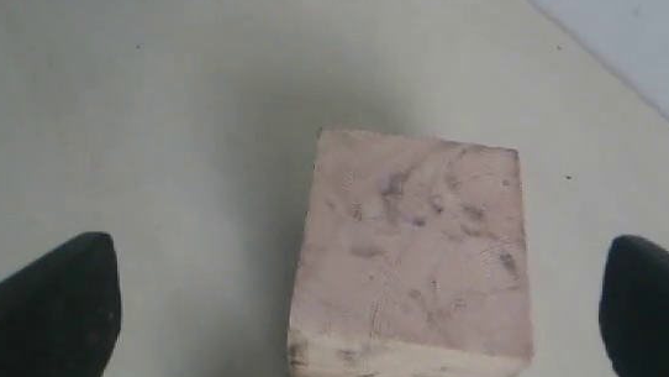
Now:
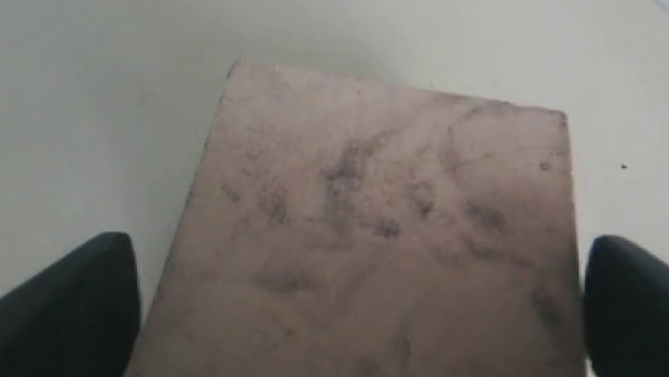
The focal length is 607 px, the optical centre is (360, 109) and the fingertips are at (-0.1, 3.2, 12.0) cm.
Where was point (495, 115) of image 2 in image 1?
[476, 153]
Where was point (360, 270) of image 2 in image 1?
[405, 244]
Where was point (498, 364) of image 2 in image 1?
[482, 290]
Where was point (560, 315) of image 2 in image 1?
[516, 264]
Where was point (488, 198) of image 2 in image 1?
[474, 202]
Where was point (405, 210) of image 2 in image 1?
[428, 211]
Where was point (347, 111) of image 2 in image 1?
[390, 155]
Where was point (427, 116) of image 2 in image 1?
[436, 156]
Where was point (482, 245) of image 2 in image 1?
[471, 228]
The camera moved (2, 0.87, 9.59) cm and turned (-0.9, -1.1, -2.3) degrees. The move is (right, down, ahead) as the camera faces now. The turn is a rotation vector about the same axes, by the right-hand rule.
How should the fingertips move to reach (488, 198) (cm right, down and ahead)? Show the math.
Same point in image 1: (474, 202)
Lens distortion: too large to triangulate
Depth by eye ≈ 11.8 cm
Right of the camera = (x - centre x) * depth / focal length = (488 - 360) * 11.8 / 607 = 2.5 cm
Down from the camera = (y - centre y) * depth / focal length = (198 - 109) * 11.8 / 607 = 1.7 cm
Offset = (right, down, depth) - fingertips = (2.5, 1.7, 11.8) - (-0.1, 3.2, 12.0) = (2.6, -1.5, -0.2) cm
Is that point where the fingertips would close? maybe
